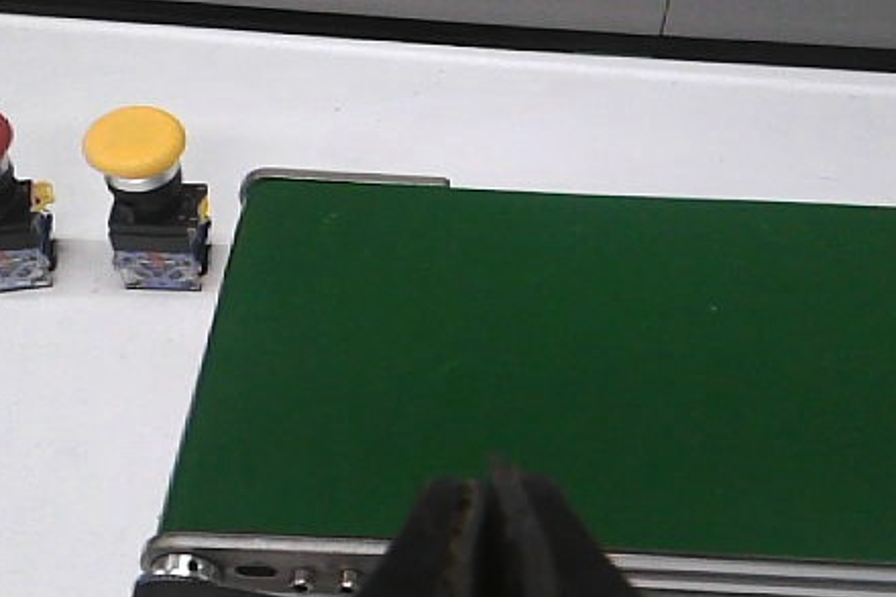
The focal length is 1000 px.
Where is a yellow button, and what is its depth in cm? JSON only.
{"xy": [133, 143], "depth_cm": 38.3}
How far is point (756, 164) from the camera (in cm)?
50.3
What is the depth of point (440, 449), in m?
0.312
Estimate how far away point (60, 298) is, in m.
0.429
